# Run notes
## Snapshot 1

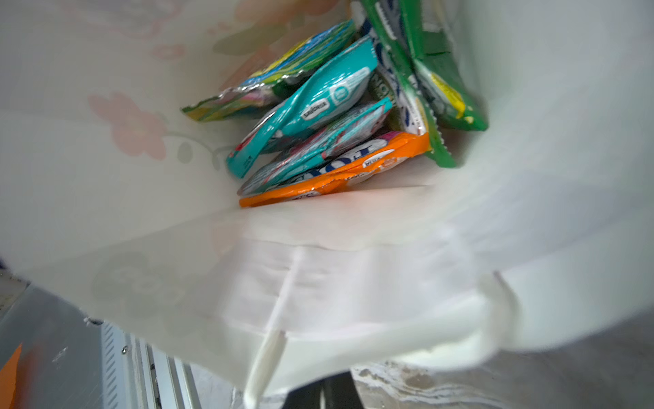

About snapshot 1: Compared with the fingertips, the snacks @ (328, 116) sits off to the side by 7 millimeters right.
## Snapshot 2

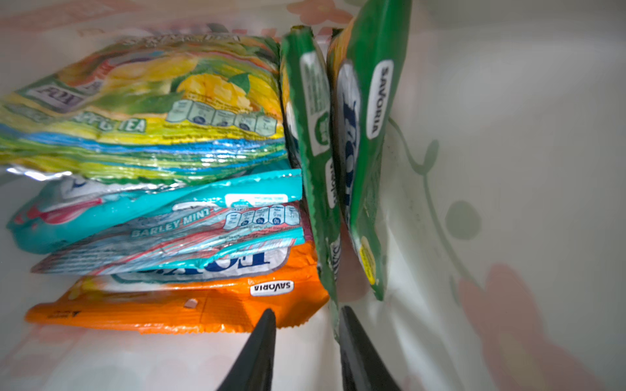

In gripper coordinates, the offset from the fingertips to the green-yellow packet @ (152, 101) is 70 millimeters left, 78 millimeters up and 47 millimeters forward.
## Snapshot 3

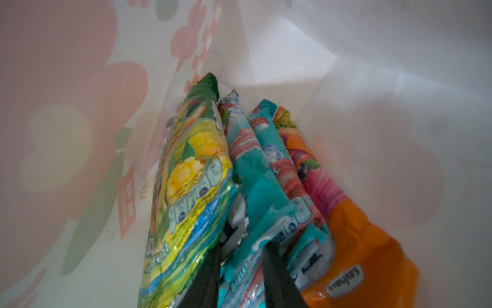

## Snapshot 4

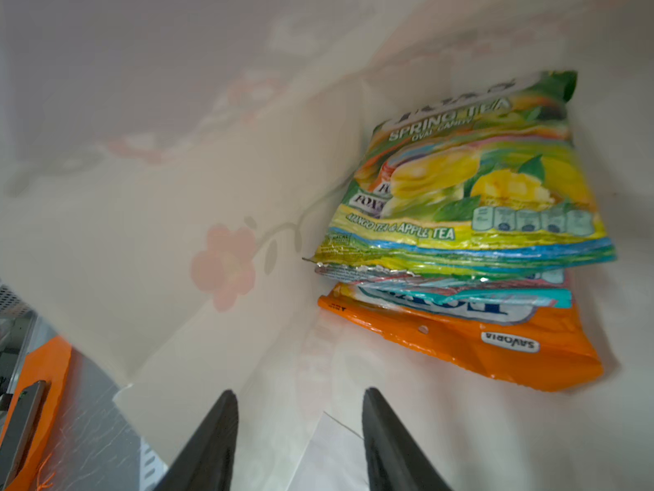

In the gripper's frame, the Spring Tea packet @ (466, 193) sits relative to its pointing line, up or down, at 46 millimeters up.
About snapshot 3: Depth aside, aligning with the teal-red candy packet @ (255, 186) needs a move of 9 millimeters right and 30 millimeters up.
